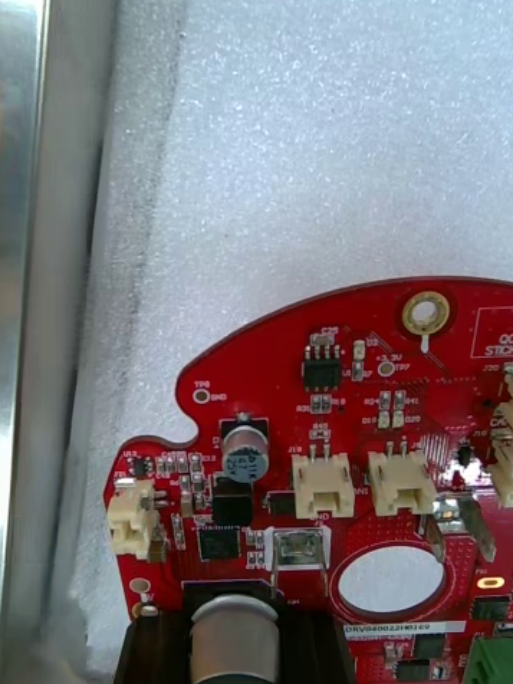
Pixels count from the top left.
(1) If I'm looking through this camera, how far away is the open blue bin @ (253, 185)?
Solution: I can't tell, because I don't see any open blue bin.
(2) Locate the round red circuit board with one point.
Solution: (365, 450)
